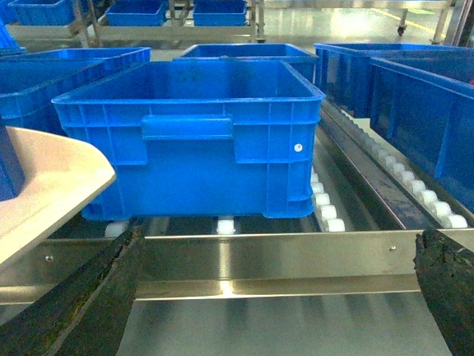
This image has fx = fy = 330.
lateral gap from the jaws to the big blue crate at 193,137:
0.08 m left.
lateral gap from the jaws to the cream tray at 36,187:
0.21 m left.
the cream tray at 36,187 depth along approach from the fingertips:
0.17 m.
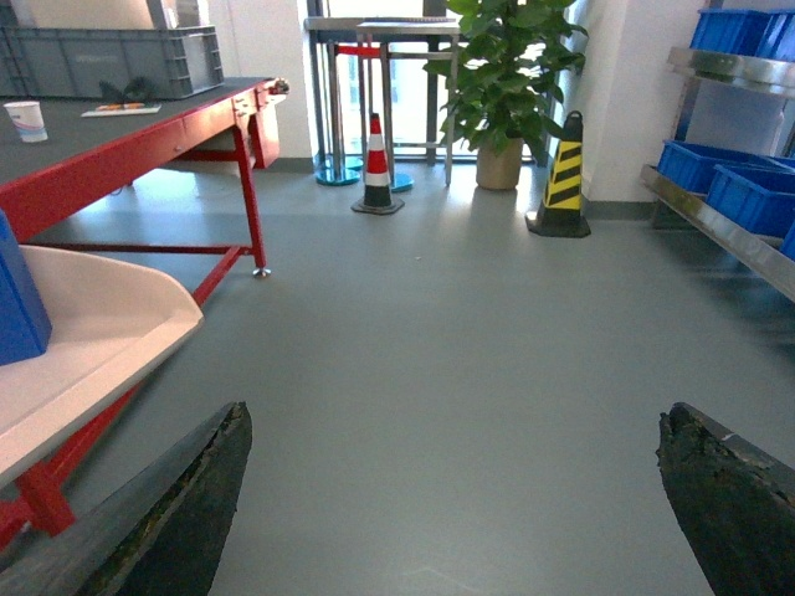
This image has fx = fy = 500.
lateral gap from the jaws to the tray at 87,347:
0.20 m left.
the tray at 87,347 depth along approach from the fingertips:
0.16 m.
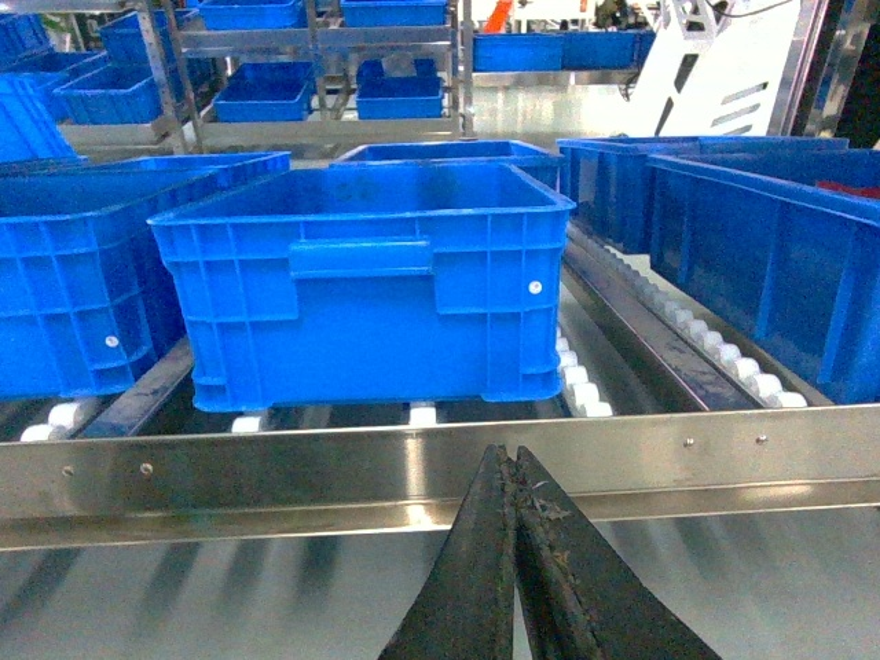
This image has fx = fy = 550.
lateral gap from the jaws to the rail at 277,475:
0.15 m left.
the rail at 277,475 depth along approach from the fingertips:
0.24 m.
